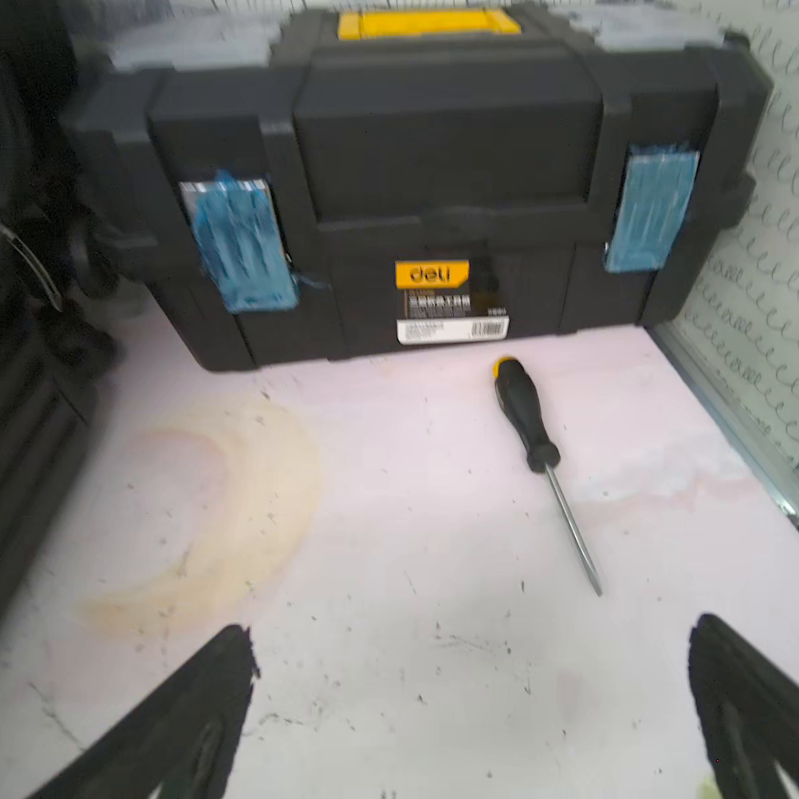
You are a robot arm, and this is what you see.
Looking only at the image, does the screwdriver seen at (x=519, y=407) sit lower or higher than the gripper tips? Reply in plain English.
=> In the image, the screwdriver seen at (x=519, y=407) appears higher than the gripper tips.
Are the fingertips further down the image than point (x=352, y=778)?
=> No.
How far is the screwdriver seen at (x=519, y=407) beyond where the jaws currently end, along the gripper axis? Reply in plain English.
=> Looking down the gripper's axis, the fingertips are behind the screwdriver seen at (x=519, y=407) by 7.9 inches.
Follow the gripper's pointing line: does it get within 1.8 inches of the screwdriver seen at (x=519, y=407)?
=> No.
